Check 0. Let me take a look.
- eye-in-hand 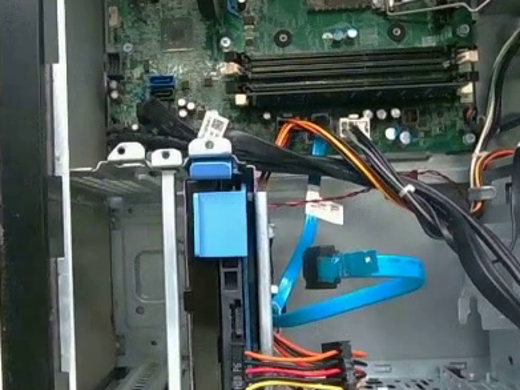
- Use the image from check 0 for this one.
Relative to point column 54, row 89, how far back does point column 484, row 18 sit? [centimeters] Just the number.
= 17.3
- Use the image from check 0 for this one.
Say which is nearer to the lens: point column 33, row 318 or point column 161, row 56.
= point column 33, row 318
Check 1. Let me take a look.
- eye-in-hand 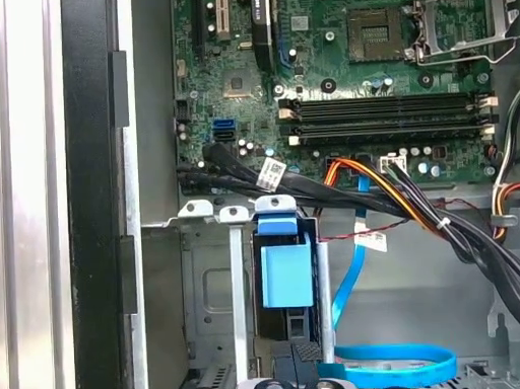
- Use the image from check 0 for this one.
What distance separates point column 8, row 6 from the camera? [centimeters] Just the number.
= 19.7
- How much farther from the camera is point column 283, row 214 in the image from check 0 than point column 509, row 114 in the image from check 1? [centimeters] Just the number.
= 6.4
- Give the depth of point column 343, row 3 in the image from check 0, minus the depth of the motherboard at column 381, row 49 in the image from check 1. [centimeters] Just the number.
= 5.0
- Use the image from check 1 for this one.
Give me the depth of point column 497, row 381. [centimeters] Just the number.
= 29.0
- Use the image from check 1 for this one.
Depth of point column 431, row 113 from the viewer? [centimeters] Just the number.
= 29.9
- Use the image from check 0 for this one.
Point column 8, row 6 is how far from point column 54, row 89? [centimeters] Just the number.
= 3.5
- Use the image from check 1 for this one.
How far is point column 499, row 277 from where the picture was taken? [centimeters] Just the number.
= 21.5
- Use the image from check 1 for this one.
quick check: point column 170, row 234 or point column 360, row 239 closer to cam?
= point column 360, row 239
